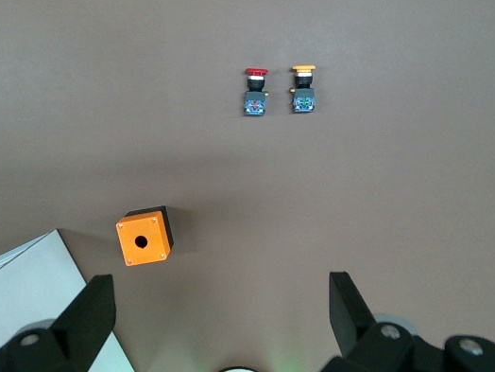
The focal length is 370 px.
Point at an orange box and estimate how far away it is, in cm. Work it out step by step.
Location: (144, 230)
Edge pixels: (139, 210), (150, 261)
Size in pixels = √((150 − 139)² + (261 − 210)²) = 52 px
Real size ≈ 8.8 cm
Distance = focal length × real size ÷ size in pixels = 370 × 8.8 ÷ 52 = 62.6 cm
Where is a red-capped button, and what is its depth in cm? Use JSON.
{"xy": [253, 71], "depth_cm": 60.4}
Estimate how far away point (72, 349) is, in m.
0.115
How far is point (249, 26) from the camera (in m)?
0.619
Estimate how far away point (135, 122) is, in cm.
64.7
